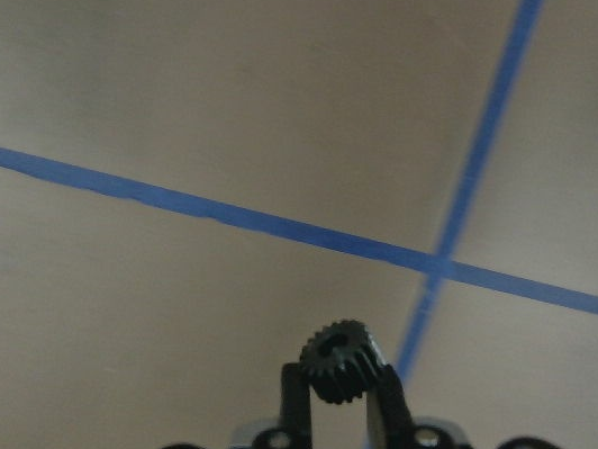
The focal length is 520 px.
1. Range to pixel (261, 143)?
23.8 centimeters
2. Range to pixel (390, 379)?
14.7 centimeters
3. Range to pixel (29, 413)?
27.3 centimeters
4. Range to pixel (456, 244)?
26.5 centimeters
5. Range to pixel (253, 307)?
26.6 centimeters
